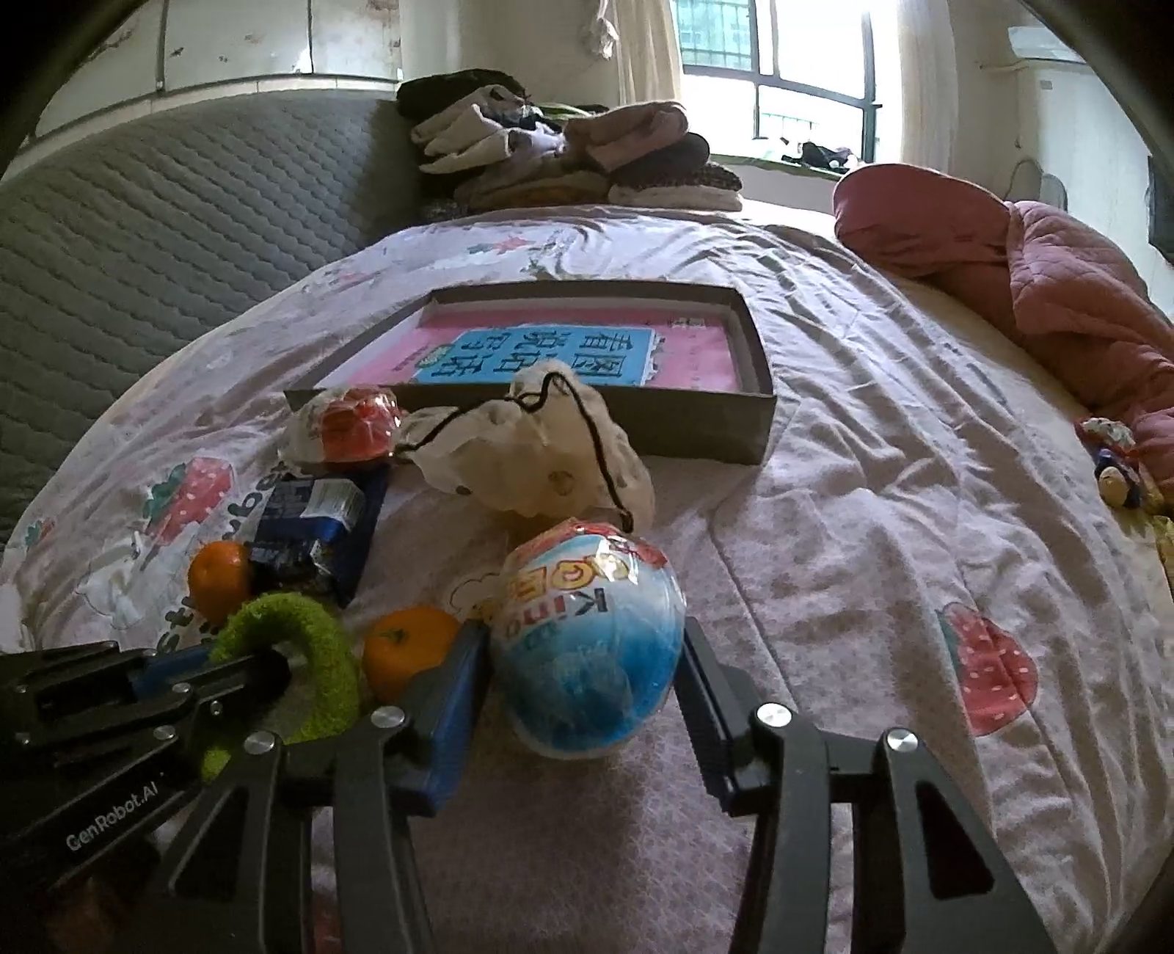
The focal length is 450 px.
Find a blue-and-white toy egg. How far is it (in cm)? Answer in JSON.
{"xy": [588, 624], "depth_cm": 9.3}
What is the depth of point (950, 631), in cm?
13.0
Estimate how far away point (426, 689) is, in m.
0.085
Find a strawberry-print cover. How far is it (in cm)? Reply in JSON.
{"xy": [923, 481], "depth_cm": 19.6}
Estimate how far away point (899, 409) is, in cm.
23.1
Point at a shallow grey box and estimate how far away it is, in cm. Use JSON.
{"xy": [670, 422], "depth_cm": 21.0}
